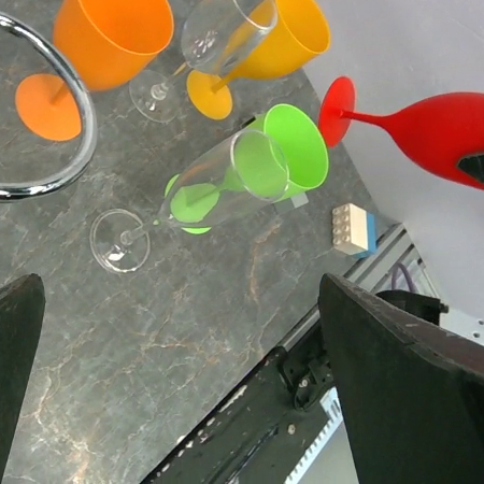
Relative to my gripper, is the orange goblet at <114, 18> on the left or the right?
left
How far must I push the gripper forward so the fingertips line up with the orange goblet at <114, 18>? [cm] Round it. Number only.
31
